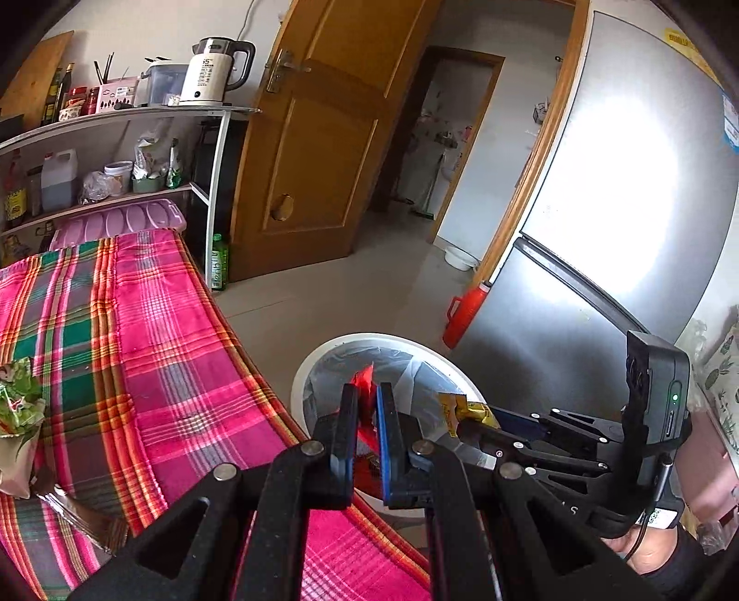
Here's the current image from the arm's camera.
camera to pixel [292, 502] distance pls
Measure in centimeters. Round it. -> 5 cm.
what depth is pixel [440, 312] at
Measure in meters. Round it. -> 1.53 m.
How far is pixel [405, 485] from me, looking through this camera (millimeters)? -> 66 mm.
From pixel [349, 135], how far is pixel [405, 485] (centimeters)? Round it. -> 136 cm.
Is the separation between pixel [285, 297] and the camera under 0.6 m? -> No.
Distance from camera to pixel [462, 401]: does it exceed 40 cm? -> No.
